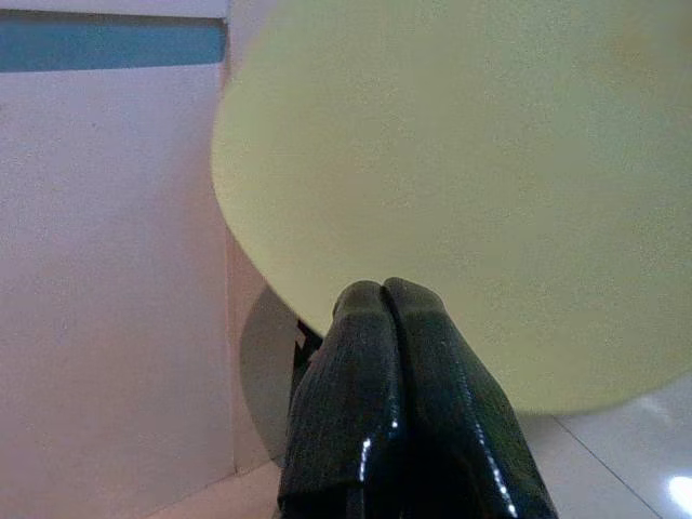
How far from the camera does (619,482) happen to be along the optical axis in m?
0.89

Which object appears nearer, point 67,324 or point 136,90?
point 136,90

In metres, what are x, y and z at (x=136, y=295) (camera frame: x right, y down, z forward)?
(-0.249, 0.041, 0.513)

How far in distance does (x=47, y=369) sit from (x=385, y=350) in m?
0.58

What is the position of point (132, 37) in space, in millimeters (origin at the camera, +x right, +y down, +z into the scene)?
(-174, -179, 349)

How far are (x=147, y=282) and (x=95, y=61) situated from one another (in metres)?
0.25

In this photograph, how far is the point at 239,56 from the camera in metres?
0.40

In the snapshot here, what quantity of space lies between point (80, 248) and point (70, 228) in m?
0.03

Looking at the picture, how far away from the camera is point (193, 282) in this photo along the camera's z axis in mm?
547

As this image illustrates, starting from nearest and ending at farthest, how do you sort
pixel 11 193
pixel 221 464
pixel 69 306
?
pixel 11 193
pixel 69 306
pixel 221 464

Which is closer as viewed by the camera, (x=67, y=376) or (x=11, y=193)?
(x=11, y=193)

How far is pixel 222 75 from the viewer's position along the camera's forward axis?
0.40 m

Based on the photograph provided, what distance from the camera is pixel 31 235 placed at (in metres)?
0.41

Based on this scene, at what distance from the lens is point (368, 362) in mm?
65

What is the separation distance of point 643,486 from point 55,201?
1.12 meters

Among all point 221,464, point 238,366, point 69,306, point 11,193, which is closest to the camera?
point 11,193

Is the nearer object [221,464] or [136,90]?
[136,90]

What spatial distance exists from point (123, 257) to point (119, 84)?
0.19 m

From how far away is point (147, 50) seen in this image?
14.21 inches

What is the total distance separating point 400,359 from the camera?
0.07 metres

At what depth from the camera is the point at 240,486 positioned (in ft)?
2.75

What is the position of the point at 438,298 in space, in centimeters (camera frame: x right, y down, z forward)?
(1.8, 0.8, 8.8)

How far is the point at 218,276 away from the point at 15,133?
0.26m
